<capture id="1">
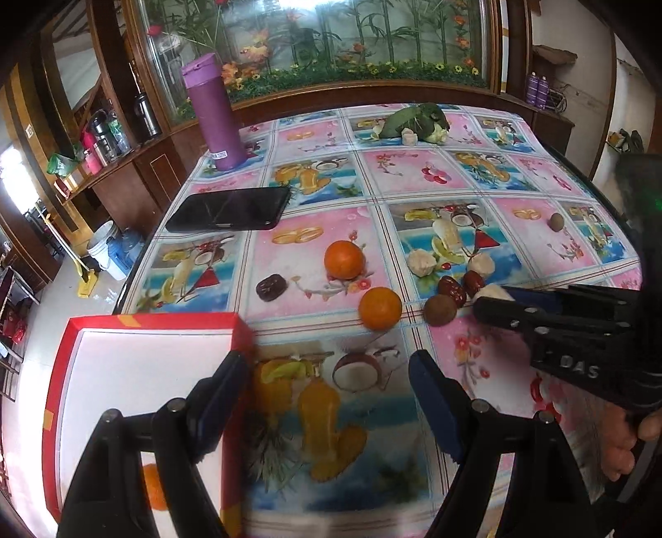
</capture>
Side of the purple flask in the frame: left.
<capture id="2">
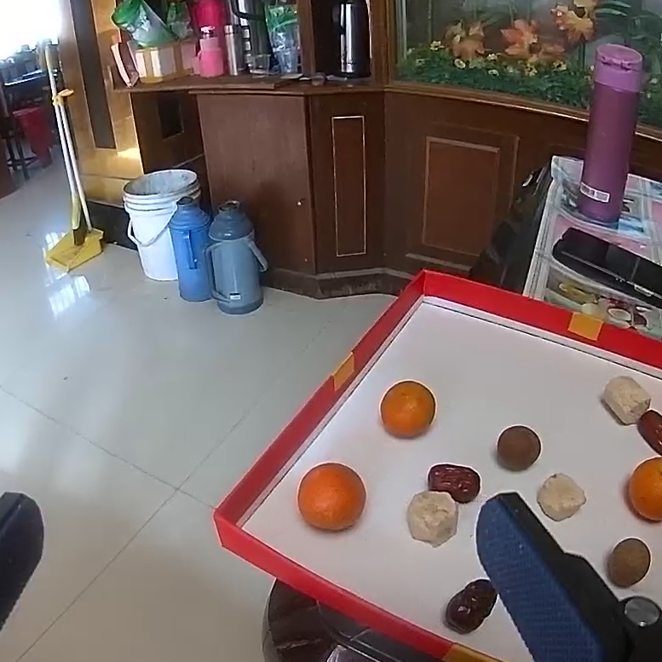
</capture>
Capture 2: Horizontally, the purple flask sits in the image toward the right.
